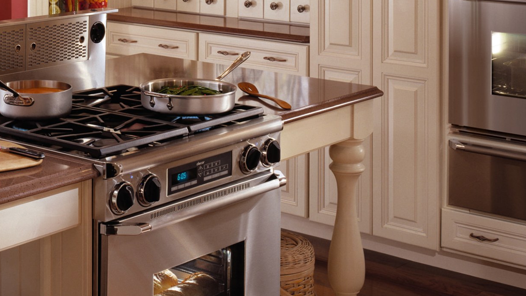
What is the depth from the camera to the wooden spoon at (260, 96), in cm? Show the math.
Edge pixels: (238, 82), (289, 109)
Actual span parallel to the image plane ~ 17.2 cm
Apparent span = sqrt((289 - 238)**2 + (109 - 82)**2) = 58 px
Focal length ~ 1040 px
Depth = focal length * actual span / apparent span = 1040 * 17.2 / 58 = 308.4 cm
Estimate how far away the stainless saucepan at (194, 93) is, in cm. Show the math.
Edge pixels: (140, 94), (235, 96)
Actual span parallel to the image plane ~ 25.5 cm
Apparent span = sqrt((235 - 140)**2 + (96 - 94)**2) = 95 px
Depth = focal length * actual span / apparent span = 1040 * 25.5 / 95 = 279.2 cm
